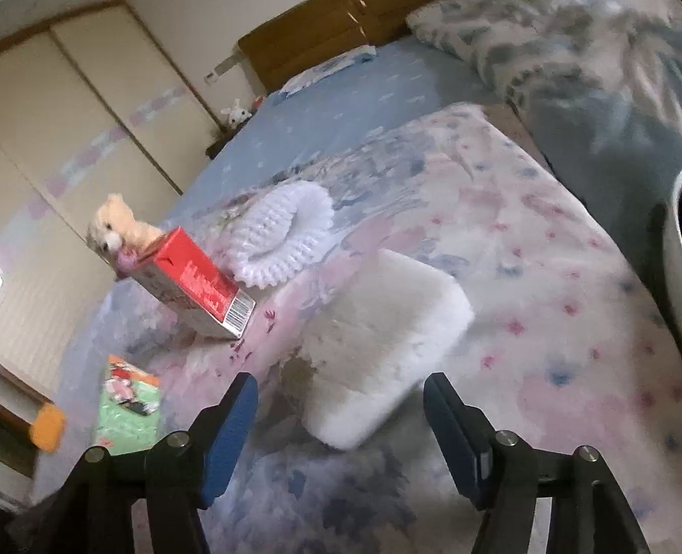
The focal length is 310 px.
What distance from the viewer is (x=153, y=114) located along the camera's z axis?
1.633m

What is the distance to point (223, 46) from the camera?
5.593ft

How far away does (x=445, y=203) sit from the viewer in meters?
0.189

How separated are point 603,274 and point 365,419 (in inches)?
4.82

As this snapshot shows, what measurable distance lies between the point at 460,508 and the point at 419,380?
0.052 m

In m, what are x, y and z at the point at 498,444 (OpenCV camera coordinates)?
(0.042, 0.044, 0.066)

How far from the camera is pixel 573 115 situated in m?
0.177

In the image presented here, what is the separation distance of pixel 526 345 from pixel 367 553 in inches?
4.02

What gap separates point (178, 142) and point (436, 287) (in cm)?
230.3

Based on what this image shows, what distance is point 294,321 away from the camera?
185 millimetres

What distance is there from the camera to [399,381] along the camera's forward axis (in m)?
0.103

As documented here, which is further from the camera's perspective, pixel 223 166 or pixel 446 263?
pixel 223 166

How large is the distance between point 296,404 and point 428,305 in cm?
6.4

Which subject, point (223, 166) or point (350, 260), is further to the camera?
point (223, 166)

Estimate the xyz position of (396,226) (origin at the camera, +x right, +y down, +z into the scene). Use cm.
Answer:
(3.6, -3.3, 19.7)

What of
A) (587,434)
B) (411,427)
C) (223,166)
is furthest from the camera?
(223,166)

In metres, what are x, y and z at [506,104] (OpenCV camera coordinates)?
(0.181, -0.192, 0.266)

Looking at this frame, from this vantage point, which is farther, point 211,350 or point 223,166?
point 223,166

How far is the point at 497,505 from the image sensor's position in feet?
0.152

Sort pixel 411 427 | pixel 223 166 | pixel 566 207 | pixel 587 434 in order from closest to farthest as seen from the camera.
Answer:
pixel 587 434, pixel 411 427, pixel 566 207, pixel 223 166

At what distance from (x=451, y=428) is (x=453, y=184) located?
0.547ft

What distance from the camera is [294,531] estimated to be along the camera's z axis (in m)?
0.096

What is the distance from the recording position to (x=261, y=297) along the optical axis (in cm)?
22.3
